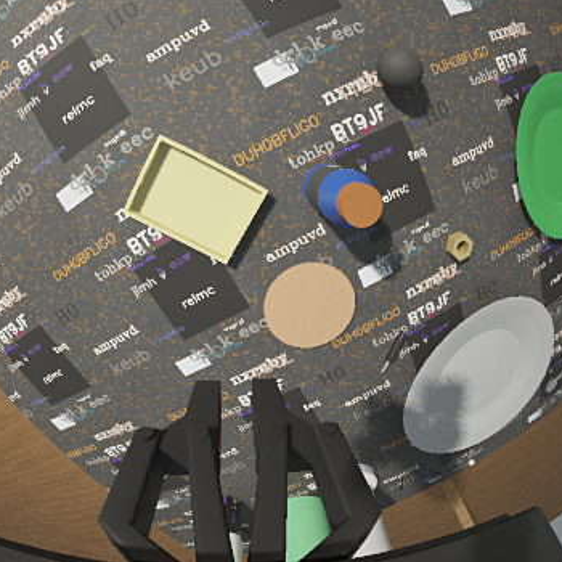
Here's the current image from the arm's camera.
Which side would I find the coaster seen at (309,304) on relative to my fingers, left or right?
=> Confirmed: right.
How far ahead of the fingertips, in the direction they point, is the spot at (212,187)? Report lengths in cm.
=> The spot at (212,187): 22.5 cm.
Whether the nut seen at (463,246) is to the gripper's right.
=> yes
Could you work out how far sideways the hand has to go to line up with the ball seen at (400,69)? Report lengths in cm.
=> Probably 13.8 cm right.
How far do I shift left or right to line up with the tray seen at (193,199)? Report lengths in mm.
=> 34 mm left, approximately.
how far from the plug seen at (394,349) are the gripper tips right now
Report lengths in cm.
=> The gap is 31.3 cm.
